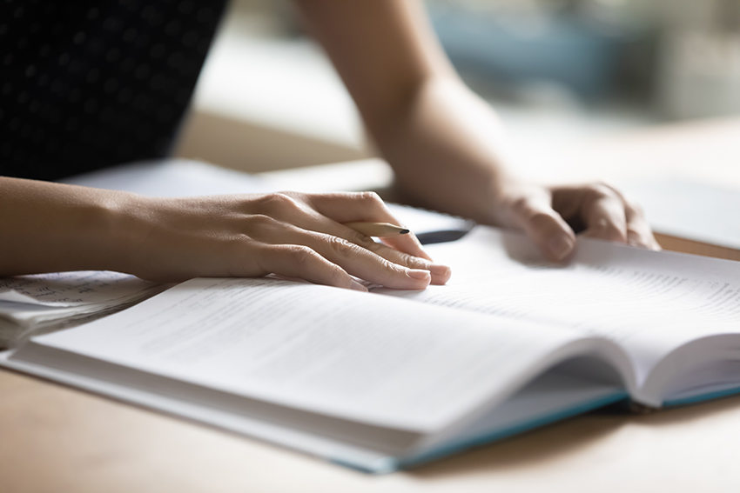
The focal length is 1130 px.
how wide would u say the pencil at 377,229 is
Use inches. 0.3 in
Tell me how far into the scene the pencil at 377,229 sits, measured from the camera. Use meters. 0.611 m
